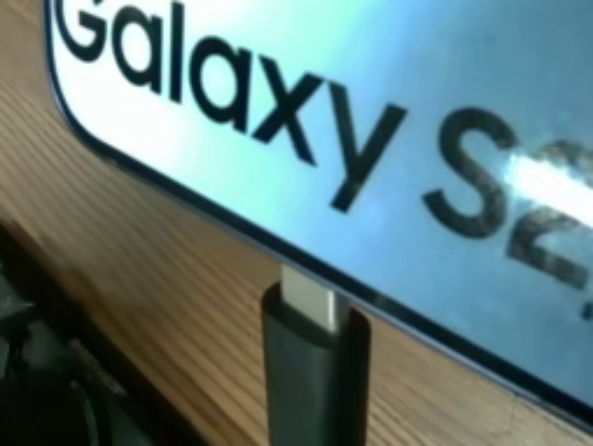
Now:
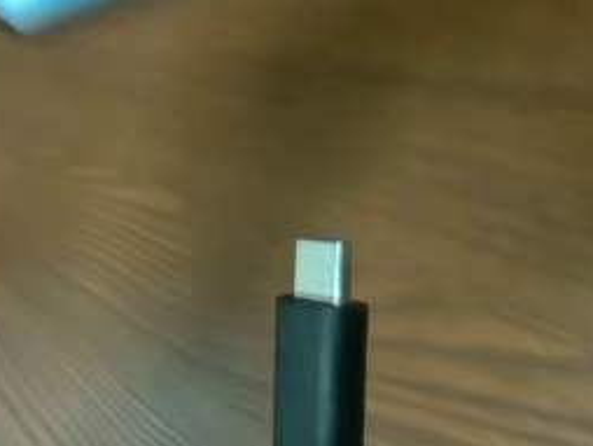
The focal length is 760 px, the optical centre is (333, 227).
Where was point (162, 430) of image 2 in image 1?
[101, 171]
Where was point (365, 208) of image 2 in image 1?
out of view
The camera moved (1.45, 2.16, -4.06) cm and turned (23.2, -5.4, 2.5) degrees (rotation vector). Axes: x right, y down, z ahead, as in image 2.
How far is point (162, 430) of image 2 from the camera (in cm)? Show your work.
Same point in image 1: (101, 171)
Lens distortion: small
Corrected for the turn = (101, 171) rotated by (-23.2, 5.4, -2.5) degrees = (172, 495)
Disparity in y = 495 - 430 = 65 px
Pixels from centre = 495 - 227 = 268 px
Depth = (focal length * move down - pixels from centre * move ahead) / disparity = (760 * 2.16 - 268 * (-4.06)) / 65 = (1641.6 - (-1088.08)) / 65 = 2729.68 / 65 = 42.0 cm
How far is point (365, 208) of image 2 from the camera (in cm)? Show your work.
Same point in image 1: out of view, so can't triangulate
Depth ~ 34.5 cm
